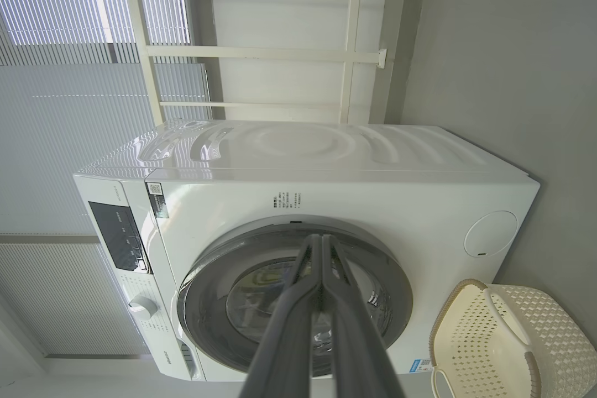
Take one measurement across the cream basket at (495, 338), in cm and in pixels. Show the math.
Real size ≈ 28.7 cm
Opposite edges: (429, 338), (586, 338)
Apparent size = 586 - 429 = 157 px
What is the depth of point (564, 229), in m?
0.441
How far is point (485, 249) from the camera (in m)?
0.525
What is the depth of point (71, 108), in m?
1.082
